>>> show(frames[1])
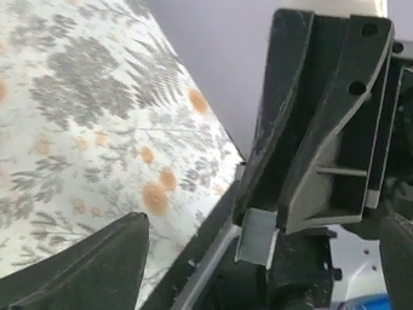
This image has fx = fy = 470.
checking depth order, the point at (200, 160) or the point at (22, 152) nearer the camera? The closer one is the point at (22, 152).
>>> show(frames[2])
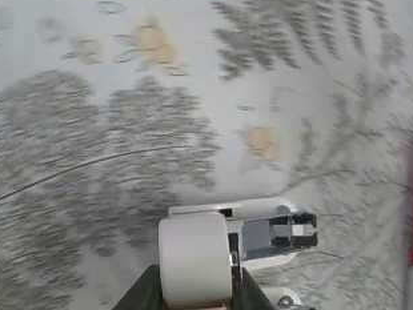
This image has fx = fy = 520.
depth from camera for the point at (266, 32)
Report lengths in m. About 0.229 m.
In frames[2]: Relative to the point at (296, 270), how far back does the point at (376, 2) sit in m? 0.050 m farther.
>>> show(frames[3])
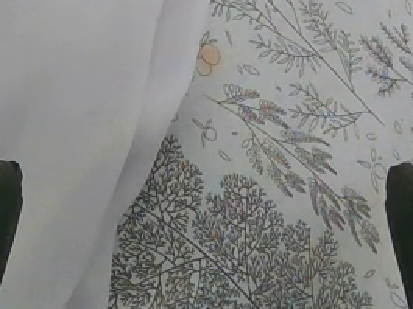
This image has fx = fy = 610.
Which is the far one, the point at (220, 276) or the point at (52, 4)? The point at (220, 276).
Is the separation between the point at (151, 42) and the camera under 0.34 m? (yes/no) Yes.
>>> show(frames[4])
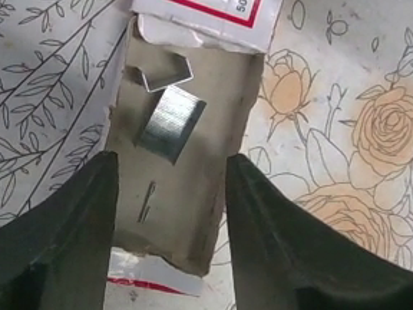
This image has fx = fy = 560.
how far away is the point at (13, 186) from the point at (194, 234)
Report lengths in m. Best guess: 0.054 m.
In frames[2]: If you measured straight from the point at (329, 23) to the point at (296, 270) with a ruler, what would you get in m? Straight line: 0.117 m.
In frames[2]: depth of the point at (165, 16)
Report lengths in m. 0.206 m.
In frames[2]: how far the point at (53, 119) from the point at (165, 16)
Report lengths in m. Around 0.061 m, point to point.
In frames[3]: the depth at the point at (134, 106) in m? The camera is 0.220 m from the point at (134, 106).
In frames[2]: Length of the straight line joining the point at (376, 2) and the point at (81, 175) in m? Around 0.176 m.
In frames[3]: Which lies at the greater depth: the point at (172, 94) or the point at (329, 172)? It would be the point at (329, 172).
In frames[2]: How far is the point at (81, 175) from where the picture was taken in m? About 0.179 m from the camera.
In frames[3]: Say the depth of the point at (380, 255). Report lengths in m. Around 0.292 m.
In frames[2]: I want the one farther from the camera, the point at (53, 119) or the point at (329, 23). That would be the point at (329, 23).
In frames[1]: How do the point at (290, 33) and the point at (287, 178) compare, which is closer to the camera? Should be the point at (287, 178).
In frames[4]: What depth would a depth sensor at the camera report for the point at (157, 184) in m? It's roughly 0.164 m from the lens.
